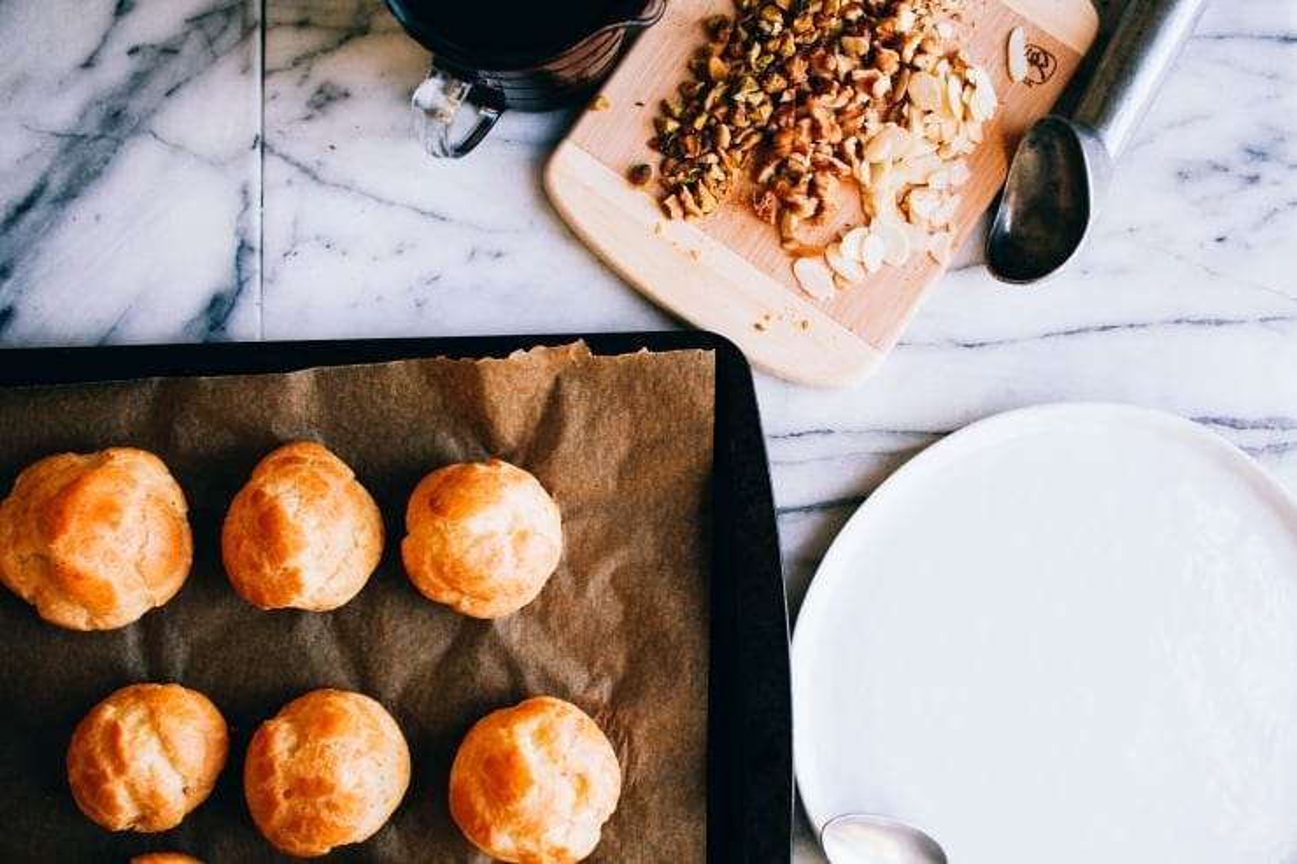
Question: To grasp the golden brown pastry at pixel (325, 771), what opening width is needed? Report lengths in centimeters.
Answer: 6.5cm

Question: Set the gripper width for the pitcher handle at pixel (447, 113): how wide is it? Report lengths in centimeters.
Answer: 3.2cm

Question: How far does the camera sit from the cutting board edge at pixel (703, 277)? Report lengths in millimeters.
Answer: 732mm

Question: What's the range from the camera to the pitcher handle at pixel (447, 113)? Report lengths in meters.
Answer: 0.688m

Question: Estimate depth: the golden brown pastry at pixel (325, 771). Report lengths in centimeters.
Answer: 67.5cm

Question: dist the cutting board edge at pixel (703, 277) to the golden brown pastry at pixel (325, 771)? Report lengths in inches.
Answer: 9.5in

